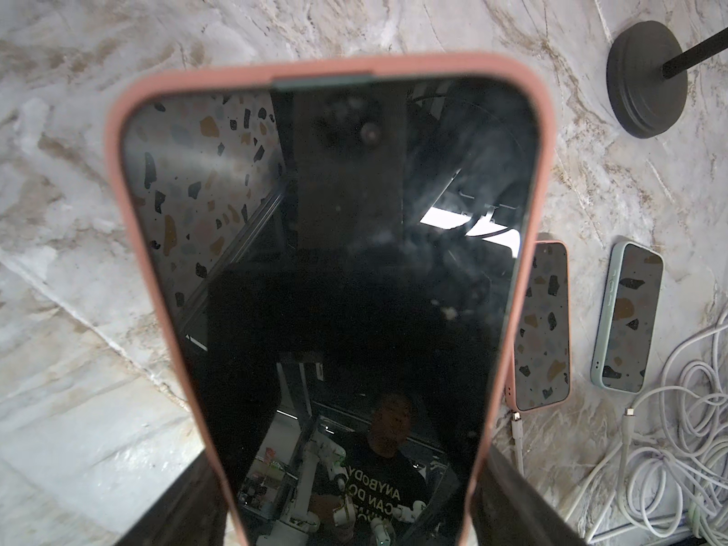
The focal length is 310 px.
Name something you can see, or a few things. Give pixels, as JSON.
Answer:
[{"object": "held phone", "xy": [331, 283]}]

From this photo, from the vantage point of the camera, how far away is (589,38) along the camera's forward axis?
1.115ft

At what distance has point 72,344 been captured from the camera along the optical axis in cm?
17.2

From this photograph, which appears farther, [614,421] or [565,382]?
[614,421]

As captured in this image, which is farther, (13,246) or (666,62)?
(666,62)

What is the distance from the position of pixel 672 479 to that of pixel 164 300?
56.1 centimetres

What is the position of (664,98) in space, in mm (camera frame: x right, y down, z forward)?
(321, -175, 355)

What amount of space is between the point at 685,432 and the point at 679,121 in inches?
13.85

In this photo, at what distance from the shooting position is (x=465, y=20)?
28.2 centimetres

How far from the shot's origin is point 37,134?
0.169 m

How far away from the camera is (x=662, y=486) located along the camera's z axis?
14.72 inches

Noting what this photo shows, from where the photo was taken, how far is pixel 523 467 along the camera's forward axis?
30.1 centimetres

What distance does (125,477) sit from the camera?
0.181 meters

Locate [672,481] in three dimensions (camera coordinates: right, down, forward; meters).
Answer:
(0.368, 0.234, 0.379)

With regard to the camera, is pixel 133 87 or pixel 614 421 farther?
pixel 614 421

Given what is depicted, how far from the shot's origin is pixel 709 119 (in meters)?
0.419

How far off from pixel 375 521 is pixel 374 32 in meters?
0.293

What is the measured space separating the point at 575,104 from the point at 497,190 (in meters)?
0.363
